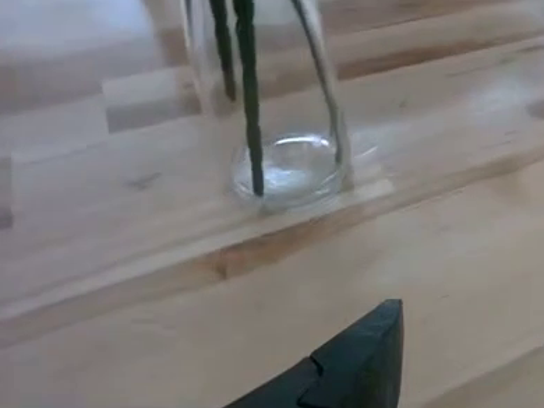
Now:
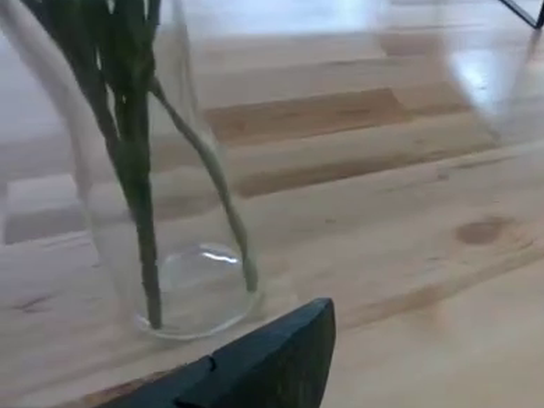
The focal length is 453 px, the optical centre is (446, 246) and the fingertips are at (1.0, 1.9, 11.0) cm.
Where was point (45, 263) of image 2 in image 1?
[148, 147]
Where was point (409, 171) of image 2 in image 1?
[473, 56]
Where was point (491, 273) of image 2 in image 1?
out of view
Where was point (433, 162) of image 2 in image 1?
[497, 47]
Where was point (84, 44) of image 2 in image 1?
out of view
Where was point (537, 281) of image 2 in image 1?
out of view
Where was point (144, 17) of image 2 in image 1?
out of view
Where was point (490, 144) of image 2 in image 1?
out of view
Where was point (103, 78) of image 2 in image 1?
out of view
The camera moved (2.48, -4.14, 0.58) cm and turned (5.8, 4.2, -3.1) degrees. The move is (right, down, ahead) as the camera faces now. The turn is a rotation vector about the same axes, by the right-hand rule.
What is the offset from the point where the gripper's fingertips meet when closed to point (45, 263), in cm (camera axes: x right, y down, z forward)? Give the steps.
In image 1: (148, 147)
Lens distortion: small
Corrected for the turn = (148, 147) rotated by (-5.8, -4.2, 3.1) degrees = (109, 173)
Parallax in y = 173 - 263 = -90 px
Pixels from centre = 173 - 246 = -73 px
Depth = (focal length * move down - pixels from centre * move ahead) / parallax = (453 * (-4.14) - (-73) * 0.58) / (-90) = (-1875.42 - (-42.34)) / (-90) = -1833.08 / (-90) = 20.4 cm
Right of the camera: about -18.3 cm
Down from the camera: about 0.8 cm
Offset = (right, down, depth) - fingertips = (-18.3, 0.8, 20.4) - (1.0, 1.9, 11.0) = (-19.3, -1.1, 9.4) cm
If I closed now, would that point be between the fingertips? no
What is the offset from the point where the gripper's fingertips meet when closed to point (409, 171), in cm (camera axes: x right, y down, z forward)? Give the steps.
In image 1: (473, 56)
Lens distortion: small
Corrected for the turn = (473, 56) rotated by (-5.8, -4.2, 3.1) degrees = (448, 109)
Parallax in y = 109 - 171 = -62 px
Pixels from centre = 109 - 246 = -137 px
Depth = (focal length * move down - pixels from centre * move ahead) / parallax = (453 * (-4.14) - (-137) * 0.58) / (-62) = (-1875.42 - (-79.46)) / (-62) = -1795.96 / (-62) = 29.0 cm
Right of the camera = (x - centre x) * depth / focal length = (409 - 446) * 29.0 / 453 = -2.4 cm
Down from the camera = (y - centre y) * depth / focal length = (171 - 246) * 29.0 / 453 = -4.8 cm
Offset = (right, down, depth) - fingertips = (-2.4, -4.8, 29.0) - (1.0, 1.9, 11.0) = (-3.4, -6.7, 18.0) cm
If I closed now, would that point be between the fingertips? no
